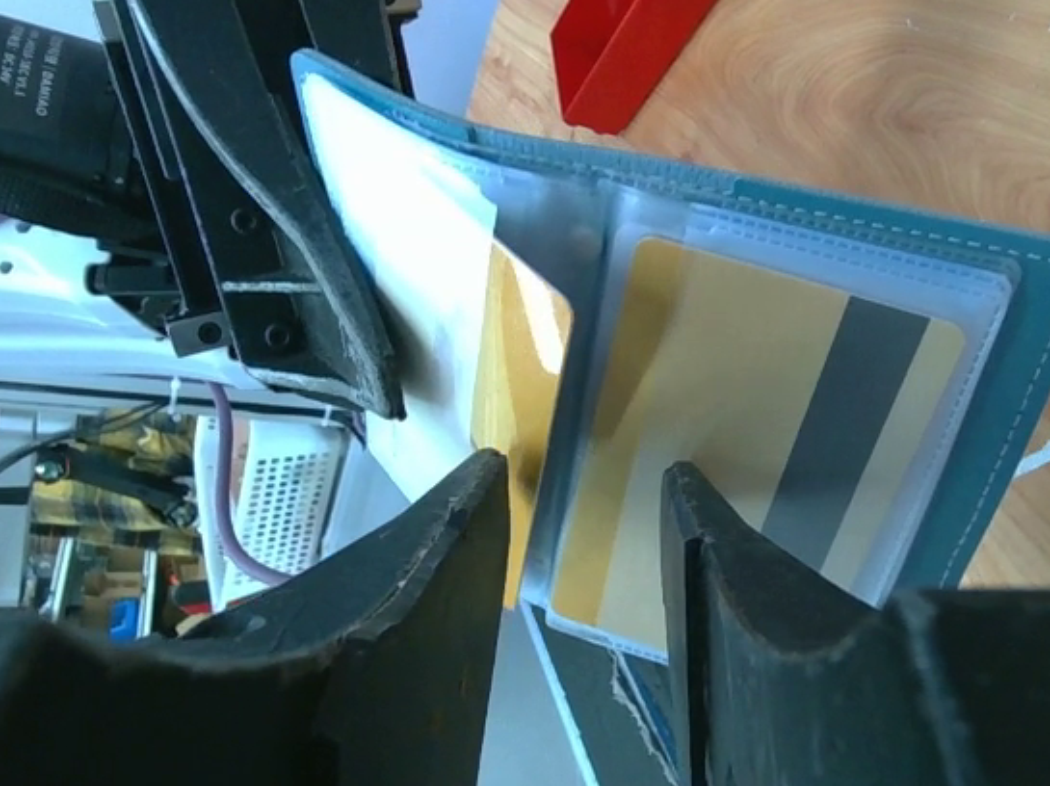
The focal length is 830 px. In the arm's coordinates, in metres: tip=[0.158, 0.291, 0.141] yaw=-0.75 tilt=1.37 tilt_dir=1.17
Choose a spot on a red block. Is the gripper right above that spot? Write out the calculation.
Red block: pixel (638, 8)
Going straight down, the gripper lands at: (1021, 511)
Error right in the picture: about -0.121 m
Error up in the picture: about 0.229 m
Picture right, in the arm's axes = (cos(yaw), sin(yaw)) = (cos(-0.75), sin(-0.75)) = (0.732, -0.682)
Picture up, in the arm's axes = (-sin(yaw), cos(yaw)) = (0.682, 0.732)
Move = error right * picture right + error up * picture up = -0.121 * (0.732, -0.682) + 0.229 * (0.682, 0.732) = (0.068, 0.250) m
Goal = tip + move = (0.158, 0.291) + (0.068, 0.250) = (0.226, 0.541) m
Distance to move = sqrt(0.068^2 + 0.250^2) = 0.259 m
Lined up (within 0.02 m)? 0.259 >= 0.02, so no
